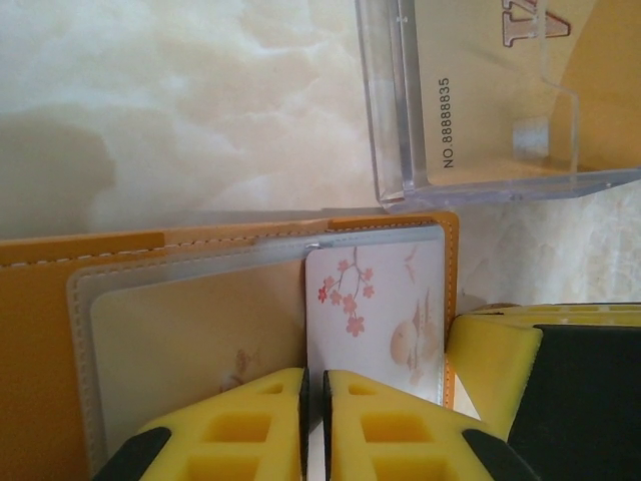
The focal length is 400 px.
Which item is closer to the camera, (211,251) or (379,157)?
(211,251)

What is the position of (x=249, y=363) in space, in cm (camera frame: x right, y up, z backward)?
(-1.4, -2.7, -8.9)

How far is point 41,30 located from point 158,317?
52 millimetres

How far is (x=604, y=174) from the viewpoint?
0.101 meters

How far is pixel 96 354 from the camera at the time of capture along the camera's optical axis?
68 millimetres

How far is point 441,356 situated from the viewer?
0.132 meters

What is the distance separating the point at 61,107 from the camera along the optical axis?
0.215 ft

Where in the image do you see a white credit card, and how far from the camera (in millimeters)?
[376,312], 109 millimeters

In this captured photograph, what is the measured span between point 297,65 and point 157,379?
0.076m

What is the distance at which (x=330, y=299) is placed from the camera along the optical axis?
98mm

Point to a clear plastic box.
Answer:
(471,111)

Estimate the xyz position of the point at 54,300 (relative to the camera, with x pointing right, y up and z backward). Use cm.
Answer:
(-4.2, -0.9, -6.3)

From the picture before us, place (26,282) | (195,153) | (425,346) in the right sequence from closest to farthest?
(26,282), (195,153), (425,346)

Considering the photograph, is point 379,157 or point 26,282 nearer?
point 26,282

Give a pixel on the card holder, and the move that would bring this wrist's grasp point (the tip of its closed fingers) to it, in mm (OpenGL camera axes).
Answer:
(40, 332), offset (-44, 20, 32)

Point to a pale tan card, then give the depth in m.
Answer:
[181,342], 0.078 m

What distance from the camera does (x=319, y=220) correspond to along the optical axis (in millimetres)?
101

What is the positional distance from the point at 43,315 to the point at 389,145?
95 millimetres

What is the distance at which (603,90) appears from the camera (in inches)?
3.84

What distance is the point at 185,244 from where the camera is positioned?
7.8cm
